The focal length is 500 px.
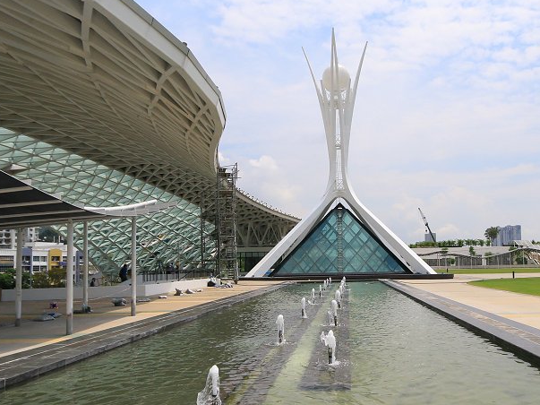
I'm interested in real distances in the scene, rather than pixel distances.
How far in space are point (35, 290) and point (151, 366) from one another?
19416 millimetres

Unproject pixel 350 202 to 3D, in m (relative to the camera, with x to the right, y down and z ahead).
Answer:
(7.54, 0.07, 45.53)

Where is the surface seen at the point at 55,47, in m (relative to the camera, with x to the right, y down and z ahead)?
(-5.89, -4.26, 15.04)

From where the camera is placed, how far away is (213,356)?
376 inches

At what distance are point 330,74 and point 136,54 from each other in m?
32.7

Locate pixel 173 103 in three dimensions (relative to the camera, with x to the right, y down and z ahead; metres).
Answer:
(-3.74, -3.89, 20.73)

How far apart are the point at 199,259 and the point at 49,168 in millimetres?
30370

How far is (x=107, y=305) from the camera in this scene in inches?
824

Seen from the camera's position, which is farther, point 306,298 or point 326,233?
point 326,233

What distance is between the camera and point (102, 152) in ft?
118

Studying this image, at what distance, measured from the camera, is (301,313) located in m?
17.0

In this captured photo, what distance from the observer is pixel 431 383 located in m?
6.65

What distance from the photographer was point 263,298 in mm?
23797

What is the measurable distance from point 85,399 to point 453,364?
18.2 ft

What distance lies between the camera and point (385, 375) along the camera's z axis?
721cm

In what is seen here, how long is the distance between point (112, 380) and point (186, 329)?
5890 mm

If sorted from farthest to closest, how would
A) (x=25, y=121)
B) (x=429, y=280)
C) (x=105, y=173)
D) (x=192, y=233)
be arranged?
(x=192, y=233) > (x=105, y=173) > (x=429, y=280) > (x=25, y=121)

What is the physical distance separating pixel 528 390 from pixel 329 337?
130 inches

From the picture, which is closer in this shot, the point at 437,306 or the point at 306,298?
the point at 437,306

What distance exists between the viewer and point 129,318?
15.5m

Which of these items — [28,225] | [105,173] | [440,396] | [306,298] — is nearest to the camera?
[440,396]

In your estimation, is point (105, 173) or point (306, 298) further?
point (105, 173)

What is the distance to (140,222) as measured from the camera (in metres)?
55.1
